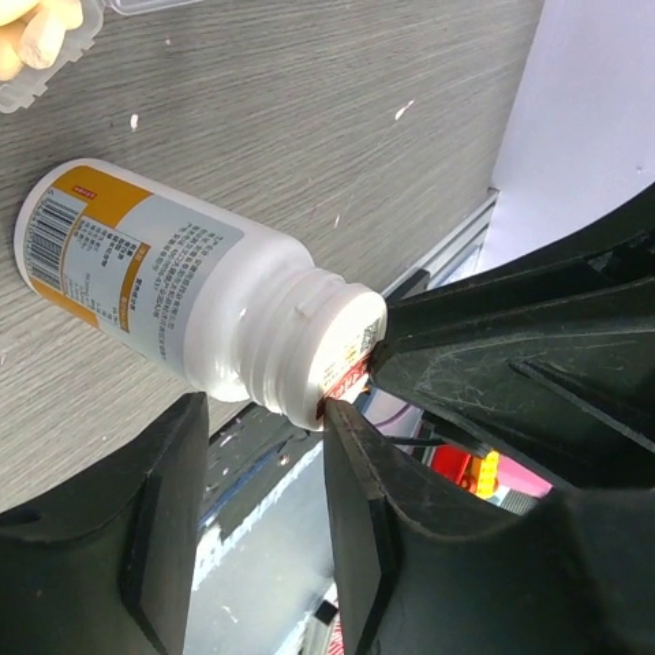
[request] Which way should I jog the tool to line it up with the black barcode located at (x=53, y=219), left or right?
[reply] left
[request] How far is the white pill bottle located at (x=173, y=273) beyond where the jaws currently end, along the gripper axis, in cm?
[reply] 2.1
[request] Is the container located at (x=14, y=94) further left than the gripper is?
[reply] yes
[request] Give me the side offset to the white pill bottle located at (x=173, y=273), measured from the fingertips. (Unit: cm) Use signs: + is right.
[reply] -2.1
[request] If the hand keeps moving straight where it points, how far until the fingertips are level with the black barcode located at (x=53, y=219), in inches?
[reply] 1.9
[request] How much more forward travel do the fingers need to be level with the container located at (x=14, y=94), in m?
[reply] 0.053
